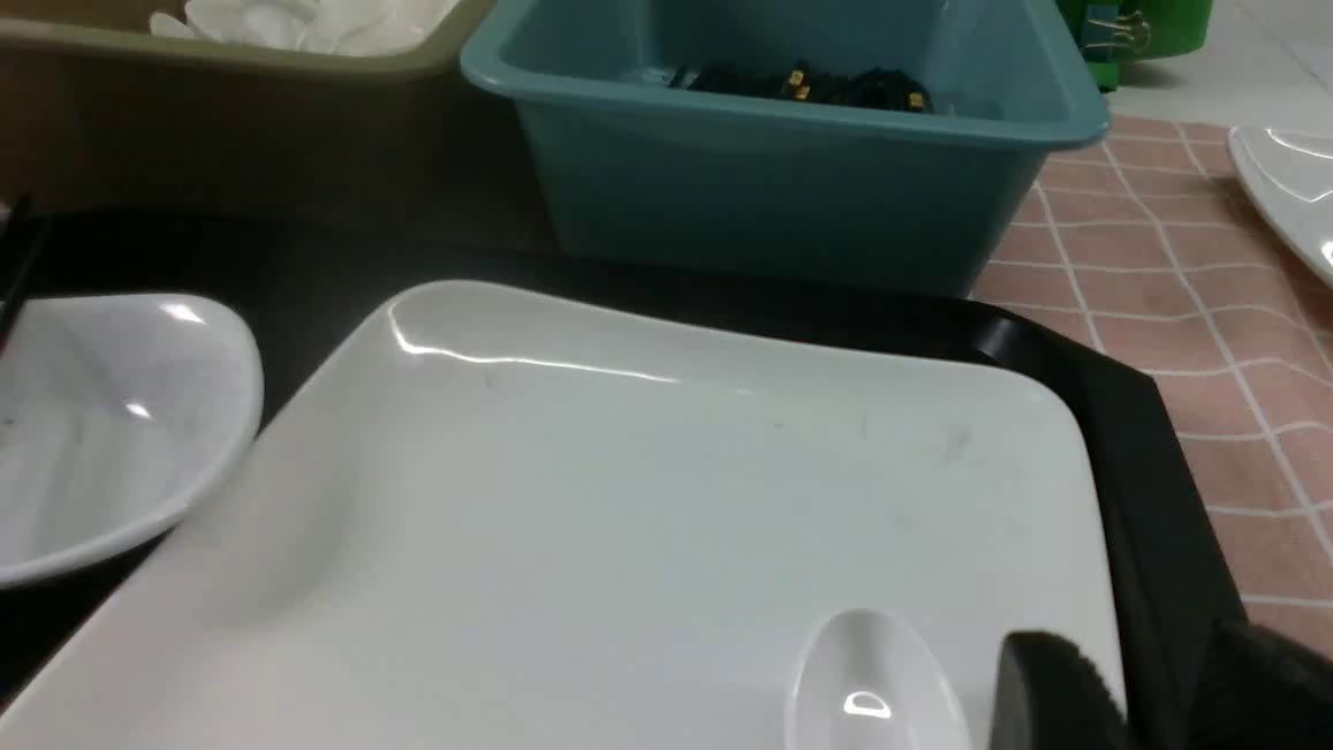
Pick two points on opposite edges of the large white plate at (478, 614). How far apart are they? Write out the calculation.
Physical size ≈ 25.3 cm
Edges: (154, 556), (1105, 556)
Size in pixels = 1105 − 154 = 951 px
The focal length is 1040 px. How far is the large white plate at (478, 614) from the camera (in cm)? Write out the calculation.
Depth = focal length × physical size ÷ size in pixels = 1040 × 25.3 ÷ 951 = 27.7 cm
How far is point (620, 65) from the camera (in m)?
0.568
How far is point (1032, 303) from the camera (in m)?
0.434
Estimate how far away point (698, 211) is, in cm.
39.0
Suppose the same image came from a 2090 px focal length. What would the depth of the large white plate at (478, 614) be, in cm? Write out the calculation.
Depth = focal length × physical size ÷ size in pixels = 2090 × 25.3 ÷ 951 = 55.6 cm
